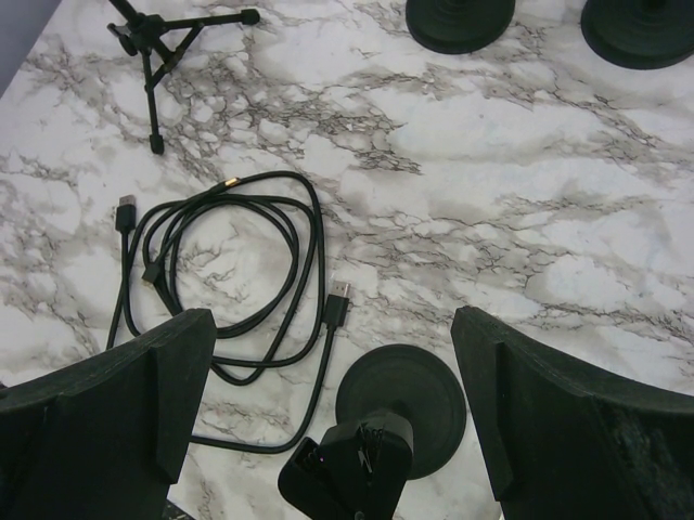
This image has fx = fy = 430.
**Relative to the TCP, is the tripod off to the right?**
No

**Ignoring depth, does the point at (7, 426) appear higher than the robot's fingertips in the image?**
No.

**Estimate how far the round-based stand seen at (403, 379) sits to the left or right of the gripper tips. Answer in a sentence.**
Centering the tool tip on the round-based stand seen at (403, 379) calls for a sideways translation of 52 millimetres right.

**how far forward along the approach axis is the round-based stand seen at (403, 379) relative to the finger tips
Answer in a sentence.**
To be level with the round-based stand seen at (403, 379), the gripper must still advance 73 millimetres.

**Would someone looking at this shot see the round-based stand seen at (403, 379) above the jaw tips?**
No.

